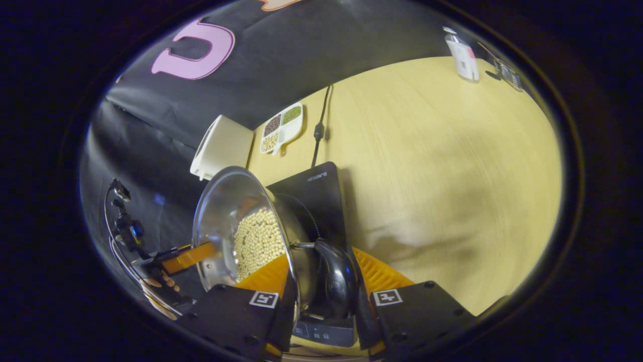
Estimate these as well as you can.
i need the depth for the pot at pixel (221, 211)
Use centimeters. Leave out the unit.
25.4
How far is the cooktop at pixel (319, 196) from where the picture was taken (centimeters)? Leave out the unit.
21.4
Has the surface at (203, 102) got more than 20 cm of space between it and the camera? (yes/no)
Yes
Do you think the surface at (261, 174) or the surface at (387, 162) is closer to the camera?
surface at (387, 162)
